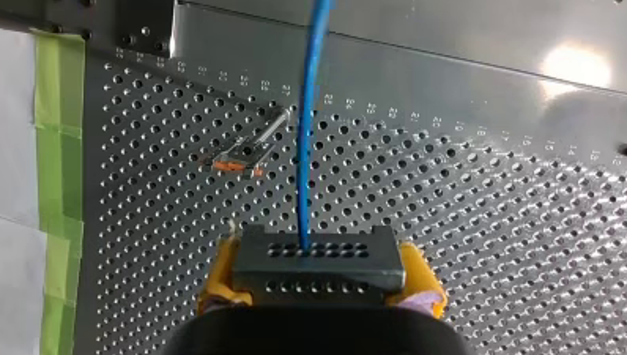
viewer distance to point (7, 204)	51.7cm
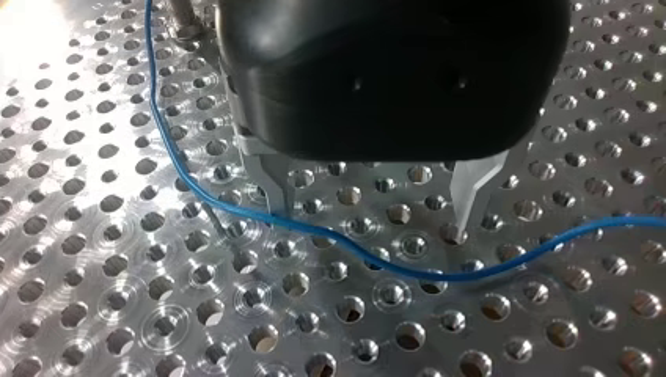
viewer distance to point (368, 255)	16.1cm
